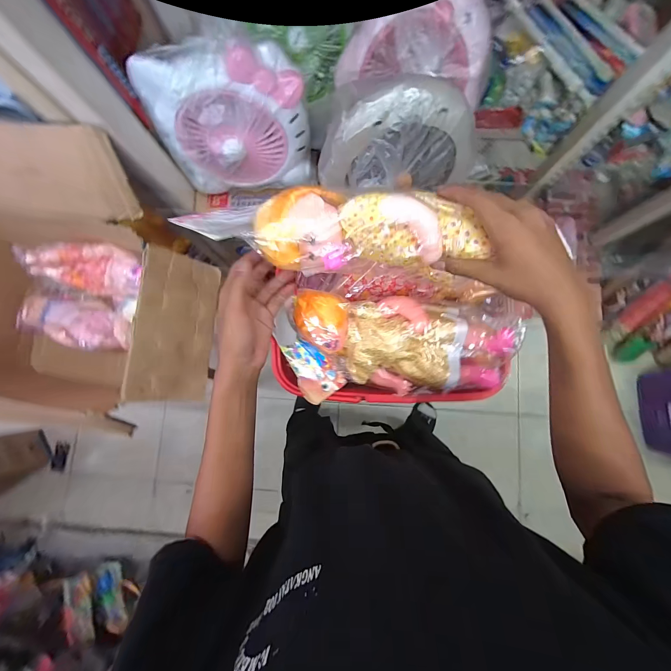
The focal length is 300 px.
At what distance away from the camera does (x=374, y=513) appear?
1.038ft

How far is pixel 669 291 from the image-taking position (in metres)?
1.064

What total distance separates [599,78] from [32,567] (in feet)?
7.696

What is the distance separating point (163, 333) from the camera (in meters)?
0.528

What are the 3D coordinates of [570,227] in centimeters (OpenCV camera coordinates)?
(86.8, -39.8, 111.1)

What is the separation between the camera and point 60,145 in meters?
0.449

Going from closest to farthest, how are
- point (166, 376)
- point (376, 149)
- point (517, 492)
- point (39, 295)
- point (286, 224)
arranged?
point (286, 224) < point (376, 149) < point (166, 376) < point (39, 295) < point (517, 492)

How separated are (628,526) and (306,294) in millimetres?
418

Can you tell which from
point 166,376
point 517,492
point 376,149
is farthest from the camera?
point 517,492

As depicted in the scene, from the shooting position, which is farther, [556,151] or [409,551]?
[556,151]

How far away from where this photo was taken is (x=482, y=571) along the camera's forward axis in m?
0.279

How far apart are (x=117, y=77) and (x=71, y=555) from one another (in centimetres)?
165.7

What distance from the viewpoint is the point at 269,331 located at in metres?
0.374

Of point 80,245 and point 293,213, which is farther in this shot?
point 80,245

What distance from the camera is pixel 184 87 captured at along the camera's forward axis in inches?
17.30

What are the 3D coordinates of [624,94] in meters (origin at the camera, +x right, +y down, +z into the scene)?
(0.630, -0.526, 0.657)

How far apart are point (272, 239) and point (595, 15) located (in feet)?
3.753

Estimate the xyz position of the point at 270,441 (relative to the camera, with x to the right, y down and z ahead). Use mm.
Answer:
(-313, 512, 1453)

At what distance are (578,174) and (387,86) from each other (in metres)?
1.290

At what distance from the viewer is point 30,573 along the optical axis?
1125 mm

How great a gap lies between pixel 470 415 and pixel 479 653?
44.01 inches

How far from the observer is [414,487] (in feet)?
1.069

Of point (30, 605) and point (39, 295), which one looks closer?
point (39, 295)
